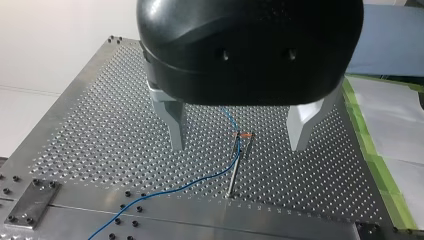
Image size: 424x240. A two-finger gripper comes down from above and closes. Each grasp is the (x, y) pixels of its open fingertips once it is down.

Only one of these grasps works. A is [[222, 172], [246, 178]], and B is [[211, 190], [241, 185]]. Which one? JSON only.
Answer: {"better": "A", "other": "slips"}

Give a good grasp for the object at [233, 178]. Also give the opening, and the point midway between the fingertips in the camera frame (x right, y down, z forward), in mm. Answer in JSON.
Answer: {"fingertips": [[227, 173], [241, 177]], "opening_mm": 29, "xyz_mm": [38, 91, 601]}

